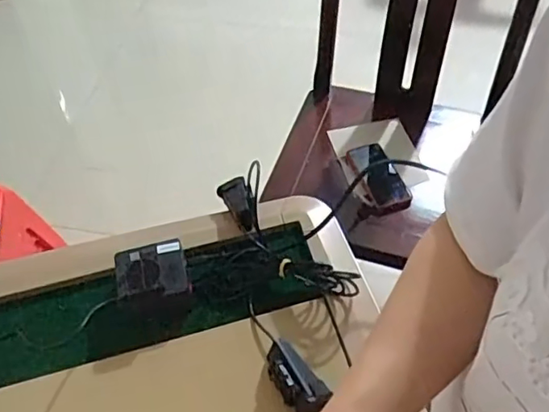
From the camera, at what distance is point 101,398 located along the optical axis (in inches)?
23.44

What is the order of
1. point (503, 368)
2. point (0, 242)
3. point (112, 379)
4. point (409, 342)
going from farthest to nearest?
point (0, 242), point (112, 379), point (409, 342), point (503, 368)

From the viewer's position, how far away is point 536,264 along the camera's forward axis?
283 mm

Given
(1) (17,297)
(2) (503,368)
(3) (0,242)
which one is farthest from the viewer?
(3) (0,242)

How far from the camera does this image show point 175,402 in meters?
0.59

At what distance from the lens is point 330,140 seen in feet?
3.97

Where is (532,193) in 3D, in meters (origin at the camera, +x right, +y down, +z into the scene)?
(0.138, -0.007, 0.303)

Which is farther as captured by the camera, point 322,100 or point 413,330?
point 322,100

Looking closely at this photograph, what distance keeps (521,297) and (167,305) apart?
433mm

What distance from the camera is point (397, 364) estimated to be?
0.38 metres

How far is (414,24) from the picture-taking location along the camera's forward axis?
1.14 meters

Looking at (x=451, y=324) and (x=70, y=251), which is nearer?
(x=451, y=324)

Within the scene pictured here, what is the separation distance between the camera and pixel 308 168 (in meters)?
1.19

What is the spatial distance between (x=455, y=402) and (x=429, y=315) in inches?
2.42

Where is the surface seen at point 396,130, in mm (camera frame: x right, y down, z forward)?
(269, -167, 1249)

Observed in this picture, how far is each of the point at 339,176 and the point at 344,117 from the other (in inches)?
7.30

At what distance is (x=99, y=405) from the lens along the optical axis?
59.1 cm

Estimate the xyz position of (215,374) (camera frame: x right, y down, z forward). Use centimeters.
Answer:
(-6.2, 17.9, 61.2)

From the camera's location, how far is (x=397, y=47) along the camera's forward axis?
1.17m

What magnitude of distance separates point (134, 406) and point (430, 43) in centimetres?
91.3

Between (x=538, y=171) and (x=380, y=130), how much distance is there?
97.3cm

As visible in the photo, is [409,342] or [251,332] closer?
[409,342]

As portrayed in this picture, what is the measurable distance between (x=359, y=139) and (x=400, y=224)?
9.16 inches
